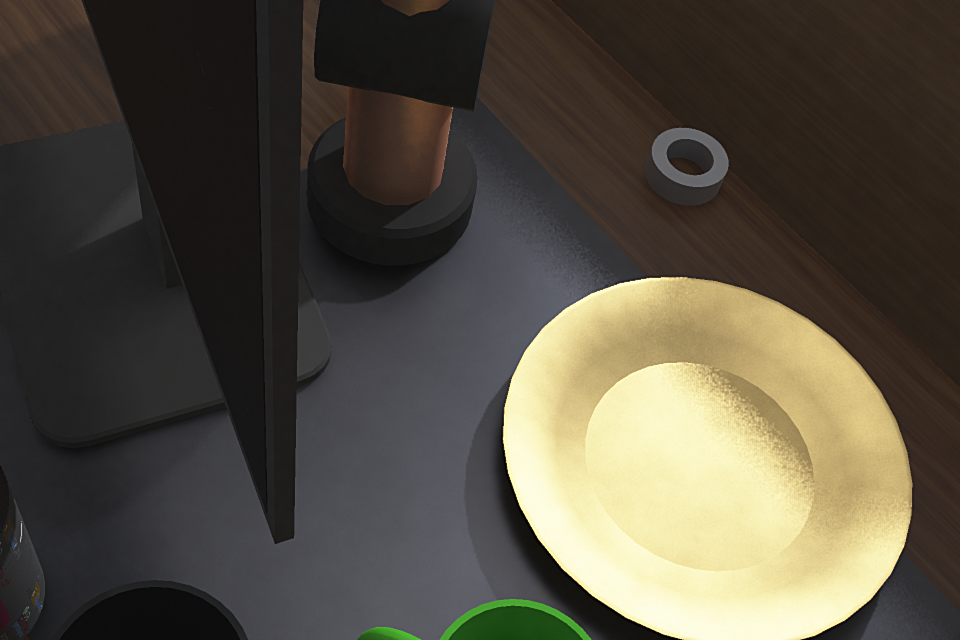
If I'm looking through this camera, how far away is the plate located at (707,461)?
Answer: 72.0 cm.
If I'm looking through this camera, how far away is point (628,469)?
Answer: 71.1 cm.
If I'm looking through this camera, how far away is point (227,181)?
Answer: 37.8 cm.
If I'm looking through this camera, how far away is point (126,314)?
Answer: 71.9 cm.
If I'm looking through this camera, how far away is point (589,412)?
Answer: 72.8 cm.
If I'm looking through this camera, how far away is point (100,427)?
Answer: 67.7 cm.
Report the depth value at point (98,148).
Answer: 78.4 cm.
